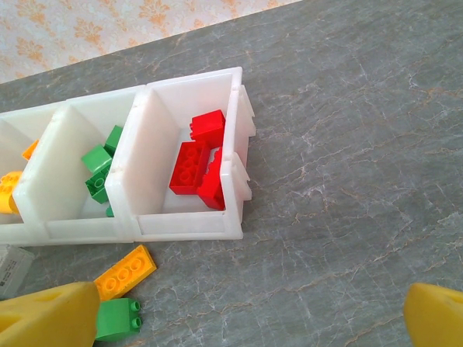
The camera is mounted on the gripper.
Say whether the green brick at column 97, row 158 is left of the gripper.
Yes.
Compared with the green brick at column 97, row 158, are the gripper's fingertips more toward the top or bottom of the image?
Bottom.
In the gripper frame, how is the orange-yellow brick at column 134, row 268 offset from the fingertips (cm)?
left 12.5; down 14.7; forward 17.9
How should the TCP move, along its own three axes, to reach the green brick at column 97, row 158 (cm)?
left 20.1; down 7.0; forward 29.9
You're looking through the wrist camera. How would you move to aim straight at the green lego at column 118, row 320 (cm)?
left 12.6; down 16.7
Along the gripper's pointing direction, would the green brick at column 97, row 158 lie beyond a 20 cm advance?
Yes.
